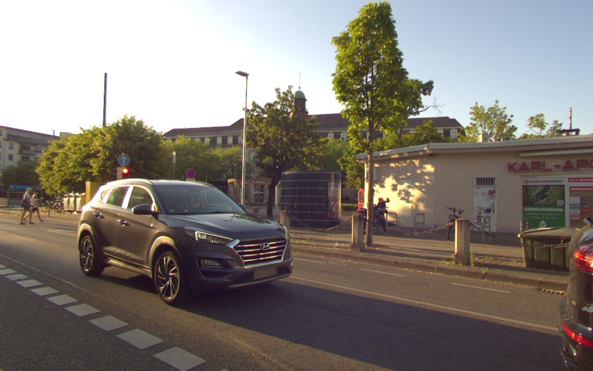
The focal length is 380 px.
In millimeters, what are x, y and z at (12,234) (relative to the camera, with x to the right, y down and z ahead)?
(-10315, 1727, 13973)

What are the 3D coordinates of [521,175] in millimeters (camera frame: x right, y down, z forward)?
(9874, -429, 16785)

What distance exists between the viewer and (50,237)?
13.2 m

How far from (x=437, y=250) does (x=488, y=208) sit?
8045mm

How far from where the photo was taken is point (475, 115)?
1289 inches

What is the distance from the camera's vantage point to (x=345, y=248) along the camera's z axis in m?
11.2

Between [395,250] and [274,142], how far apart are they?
11.6 metres

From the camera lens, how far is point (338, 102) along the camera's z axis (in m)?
10.9

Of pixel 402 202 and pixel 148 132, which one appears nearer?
pixel 402 202

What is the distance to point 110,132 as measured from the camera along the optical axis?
30.8 metres

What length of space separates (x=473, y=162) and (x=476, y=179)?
787 mm

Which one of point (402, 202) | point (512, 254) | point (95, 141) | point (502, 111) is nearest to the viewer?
point (512, 254)

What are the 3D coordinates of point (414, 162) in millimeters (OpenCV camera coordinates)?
(6006, -1118, 19502)

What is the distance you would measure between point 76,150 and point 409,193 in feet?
89.0

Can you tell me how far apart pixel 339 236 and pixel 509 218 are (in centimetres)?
813

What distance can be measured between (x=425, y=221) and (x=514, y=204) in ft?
12.9

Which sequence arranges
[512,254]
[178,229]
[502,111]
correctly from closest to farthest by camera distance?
[178,229] → [512,254] → [502,111]

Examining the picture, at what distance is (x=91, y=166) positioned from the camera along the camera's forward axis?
31309mm

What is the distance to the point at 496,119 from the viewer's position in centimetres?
3267

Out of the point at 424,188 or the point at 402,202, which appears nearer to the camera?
the point at 424,188

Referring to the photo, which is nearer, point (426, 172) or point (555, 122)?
point (426, 172)

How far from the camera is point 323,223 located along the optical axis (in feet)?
58.7

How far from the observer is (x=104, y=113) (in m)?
30.3
